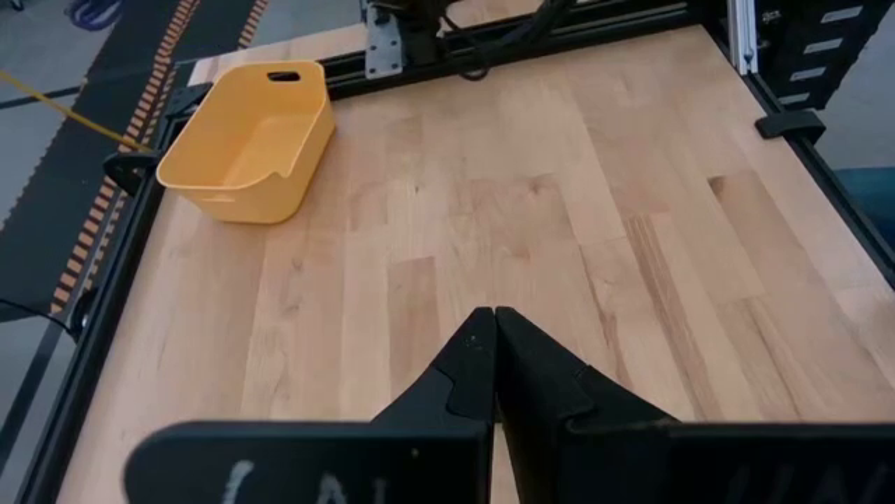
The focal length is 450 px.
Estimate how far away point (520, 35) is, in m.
0.571
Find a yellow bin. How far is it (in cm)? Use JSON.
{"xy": [244, 154], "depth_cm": 58.5}
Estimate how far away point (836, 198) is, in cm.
40.7
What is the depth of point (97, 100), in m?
2.289
